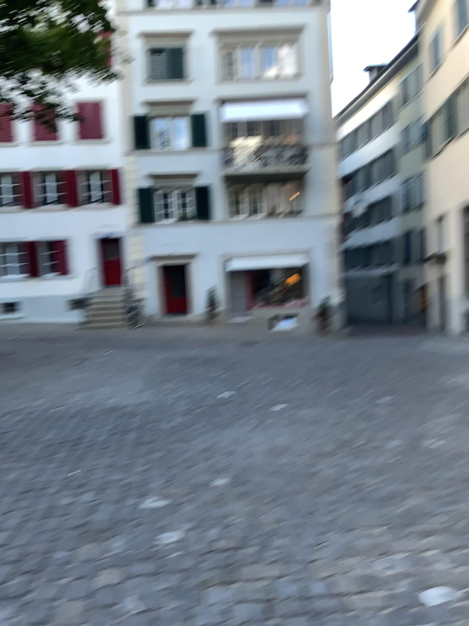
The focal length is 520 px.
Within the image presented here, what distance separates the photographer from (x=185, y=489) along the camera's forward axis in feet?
10.9

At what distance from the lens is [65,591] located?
2.27 meters

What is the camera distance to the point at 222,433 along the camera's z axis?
452cm

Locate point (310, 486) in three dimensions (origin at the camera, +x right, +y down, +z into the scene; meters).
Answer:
(0.50, 1.16, 3.34)

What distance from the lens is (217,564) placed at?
95.0 inches

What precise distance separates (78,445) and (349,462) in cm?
216

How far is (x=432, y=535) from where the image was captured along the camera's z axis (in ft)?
8.74

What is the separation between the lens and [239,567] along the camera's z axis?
239 centimetres

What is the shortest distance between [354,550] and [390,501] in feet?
2.15

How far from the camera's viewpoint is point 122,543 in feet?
8.69

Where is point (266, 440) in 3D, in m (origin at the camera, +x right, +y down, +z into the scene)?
(0.28, 1.12, 4.34)

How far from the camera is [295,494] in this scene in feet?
10.6

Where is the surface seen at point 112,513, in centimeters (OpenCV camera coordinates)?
(-70, 119, 298)

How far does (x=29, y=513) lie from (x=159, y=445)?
4.33 ft

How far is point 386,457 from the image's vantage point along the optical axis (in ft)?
12.7
